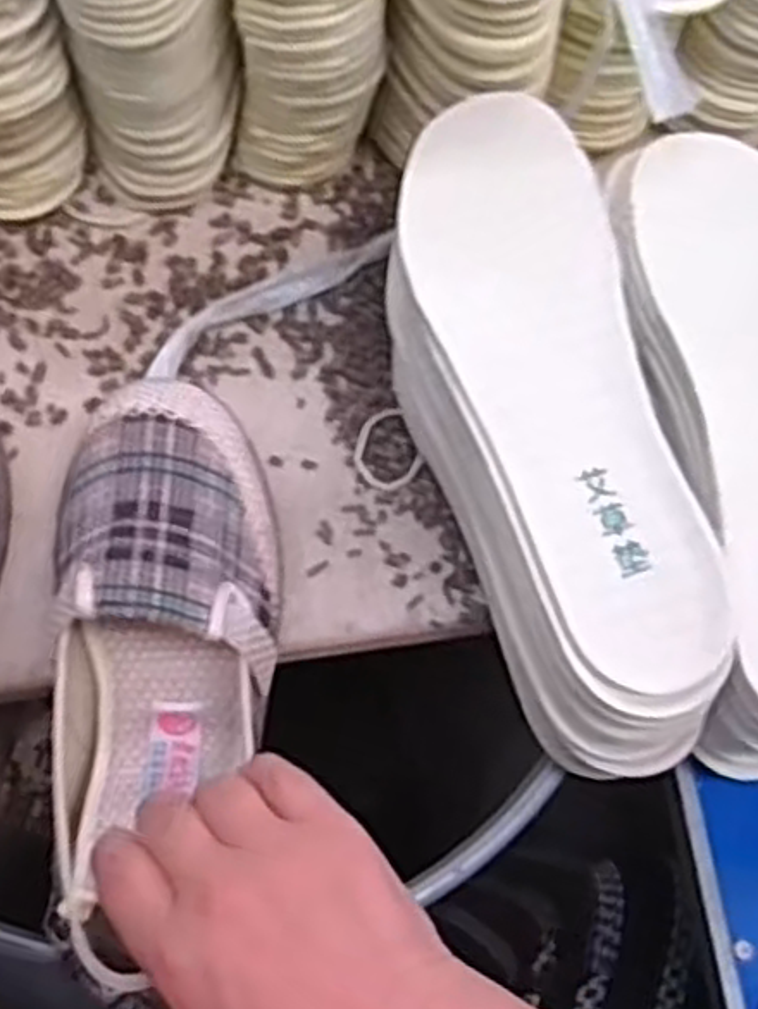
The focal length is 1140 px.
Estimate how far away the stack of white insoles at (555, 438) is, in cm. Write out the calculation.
Edge pixels: (442, 111), (660, 773)
Real size parallel to the image plane ~ 27.8 cm
Size in pixels = sqrt((660 - 442)**2 + (773 - 111)**2) = 697 px
Depth = focal length * real size / size in pixels = 1140 * 27.8 / 697 = 45.5 cm
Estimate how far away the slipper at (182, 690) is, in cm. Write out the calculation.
Edge pixels: (158, 380), (142, 993)
Real size parallel to the image plane ~ 22.7 cm
Size in pixels = sqrt((158 - 142)**2 + (993 - 380)**2) = 613 px
Depth = focal length * real size / size in pixels = 1140 * 22.7 / 613 = 42.2 cm
